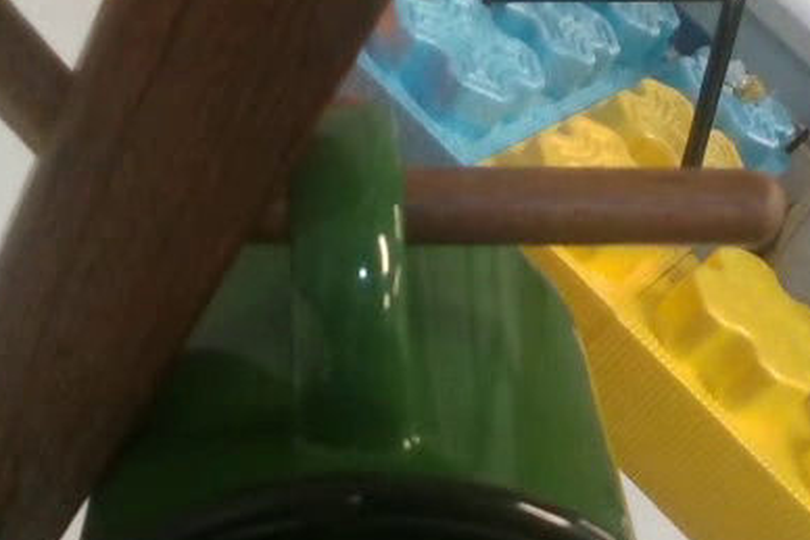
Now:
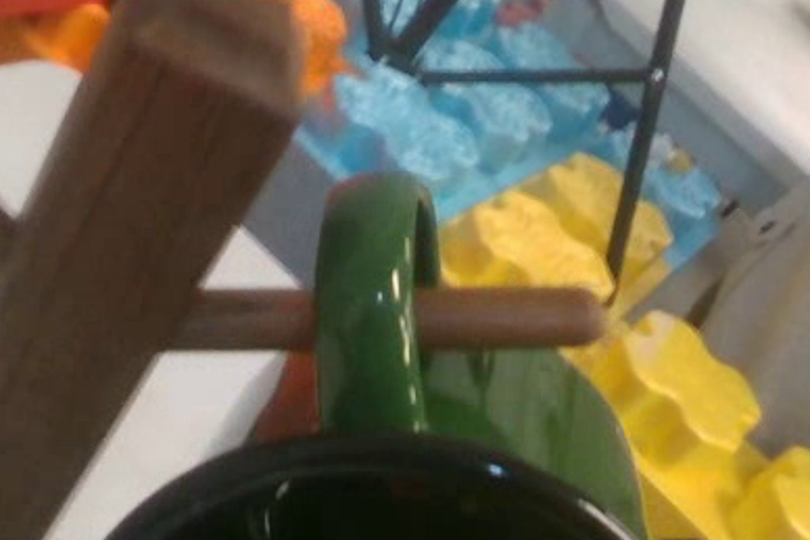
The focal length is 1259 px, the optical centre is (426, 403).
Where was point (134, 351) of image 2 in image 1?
[214, 236]
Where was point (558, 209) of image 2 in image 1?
[627, 137]
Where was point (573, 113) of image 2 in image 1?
[641, 37]
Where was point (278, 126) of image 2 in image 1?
out of view
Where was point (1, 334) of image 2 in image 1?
[54, 212]
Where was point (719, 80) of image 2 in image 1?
[795, 3]
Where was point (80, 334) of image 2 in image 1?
[149, 212]
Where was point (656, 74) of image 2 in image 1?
out of view
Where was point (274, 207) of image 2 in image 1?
hidden
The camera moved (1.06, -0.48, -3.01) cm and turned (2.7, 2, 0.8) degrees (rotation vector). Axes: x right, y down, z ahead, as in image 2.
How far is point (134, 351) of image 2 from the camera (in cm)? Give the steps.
In image 1: (214, 236)
Lens distortion: small
Without the rotation = (214, 236) rotated by (-2.7, -2, -0.8) degrees = (168, 298)
Disparity in y = 298 − 351 = -53 px
Pixels from centre = 298 − 403 = -105 px
Depth = (focal length × move down − pixels from centre × move ahead) / disparity = (1259 × (-0.48) − (-105) × (-3.01)) / (-53) = (-604.32 − 316.05) / (-53) = -920.37 / (-53) = 17.4 cm
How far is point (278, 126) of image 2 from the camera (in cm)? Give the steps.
In image 1: out of view, so can't triangulate
Depth ≈ 14.8 cm
